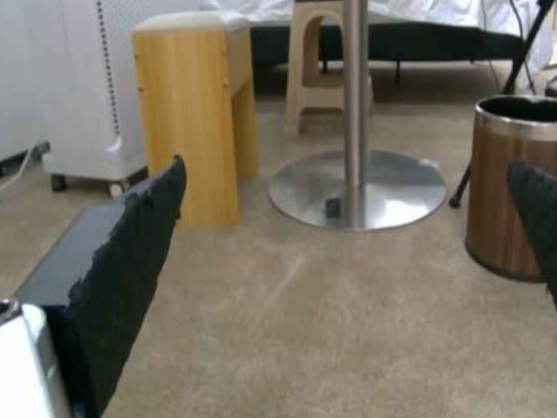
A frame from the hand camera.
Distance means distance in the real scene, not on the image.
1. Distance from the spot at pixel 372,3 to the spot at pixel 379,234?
47.4 in
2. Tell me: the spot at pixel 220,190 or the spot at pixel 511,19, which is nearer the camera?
The spot at pixel 220,190
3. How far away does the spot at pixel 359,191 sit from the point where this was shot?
46.9 in
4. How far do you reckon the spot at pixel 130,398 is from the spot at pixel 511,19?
74.3 in
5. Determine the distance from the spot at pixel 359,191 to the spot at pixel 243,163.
15.8 in
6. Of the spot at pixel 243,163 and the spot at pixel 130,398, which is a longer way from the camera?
The spot at pixel 243,163
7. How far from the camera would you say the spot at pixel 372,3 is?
73.3 in
